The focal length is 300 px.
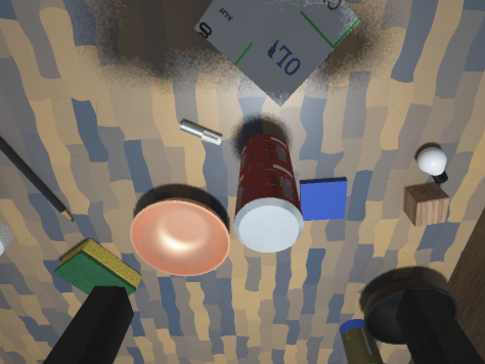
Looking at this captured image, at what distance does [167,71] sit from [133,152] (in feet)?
0.33

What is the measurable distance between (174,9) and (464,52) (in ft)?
0.89

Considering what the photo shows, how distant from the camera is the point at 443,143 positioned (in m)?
0.32

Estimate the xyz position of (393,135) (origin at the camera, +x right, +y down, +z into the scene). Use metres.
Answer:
(0.165, -0.051, 0.318)

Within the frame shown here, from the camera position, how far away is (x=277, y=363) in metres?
0.56

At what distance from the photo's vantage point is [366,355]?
42.8 centimetres

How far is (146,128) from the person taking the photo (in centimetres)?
32.9

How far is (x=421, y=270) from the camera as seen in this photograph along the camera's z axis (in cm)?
41.8

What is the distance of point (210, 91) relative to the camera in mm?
305

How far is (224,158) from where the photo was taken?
0.34 m

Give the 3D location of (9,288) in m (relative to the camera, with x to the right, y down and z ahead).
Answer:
(-0.350, 0.162, 0.472)

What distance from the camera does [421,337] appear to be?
0.10 meters

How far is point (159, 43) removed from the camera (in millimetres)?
286

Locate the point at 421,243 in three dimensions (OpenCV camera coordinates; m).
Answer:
(0.247, 0.085, 0.393)
